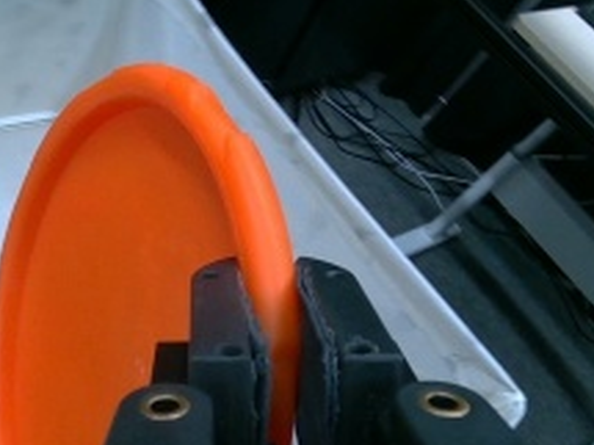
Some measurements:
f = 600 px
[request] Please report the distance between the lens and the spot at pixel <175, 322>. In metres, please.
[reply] 0.174 meters
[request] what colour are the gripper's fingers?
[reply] the gripper's fingers are black.
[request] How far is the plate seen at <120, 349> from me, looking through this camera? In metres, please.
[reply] 0.192 meters
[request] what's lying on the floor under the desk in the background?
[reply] a tangle of cables
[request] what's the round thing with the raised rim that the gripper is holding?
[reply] a plastic plate or frisbee-like disc
